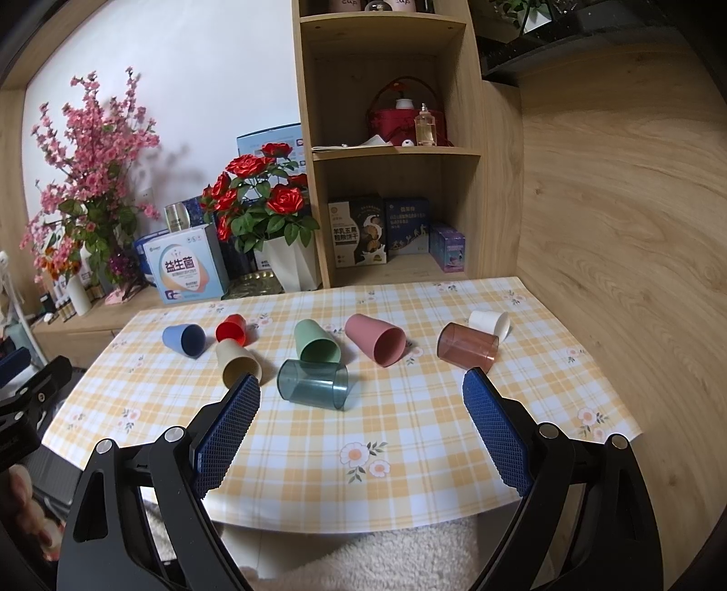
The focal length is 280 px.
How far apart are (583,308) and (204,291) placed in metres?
1.042

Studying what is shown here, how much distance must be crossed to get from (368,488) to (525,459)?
286mm

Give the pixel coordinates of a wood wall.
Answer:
[612, 227]

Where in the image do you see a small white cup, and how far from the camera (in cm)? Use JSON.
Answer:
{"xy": [489, 321], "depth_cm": 47.3}

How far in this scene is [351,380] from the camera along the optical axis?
45.4 centimetres

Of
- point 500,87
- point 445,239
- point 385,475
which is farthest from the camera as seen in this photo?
point 445,239

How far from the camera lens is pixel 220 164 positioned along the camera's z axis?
0.886 m

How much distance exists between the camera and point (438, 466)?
0.299 metres

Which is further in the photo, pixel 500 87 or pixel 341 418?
pixel 500 87

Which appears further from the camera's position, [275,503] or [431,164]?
[431,164]

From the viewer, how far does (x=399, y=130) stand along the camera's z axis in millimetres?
703

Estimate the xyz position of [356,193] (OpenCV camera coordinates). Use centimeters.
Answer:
(-1.1, -38.3, 94.3)

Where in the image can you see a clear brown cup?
[467,347]

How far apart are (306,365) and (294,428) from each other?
0.097 meters

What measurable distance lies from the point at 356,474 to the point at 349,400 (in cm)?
13.0

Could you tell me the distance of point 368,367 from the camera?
0.476 metres

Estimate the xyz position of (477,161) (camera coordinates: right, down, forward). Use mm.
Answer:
(300, -356, 599)

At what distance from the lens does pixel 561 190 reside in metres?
0.454

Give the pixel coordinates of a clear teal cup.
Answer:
(313, 384)

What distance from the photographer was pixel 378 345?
50.5 cm

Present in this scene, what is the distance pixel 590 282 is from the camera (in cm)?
40.9
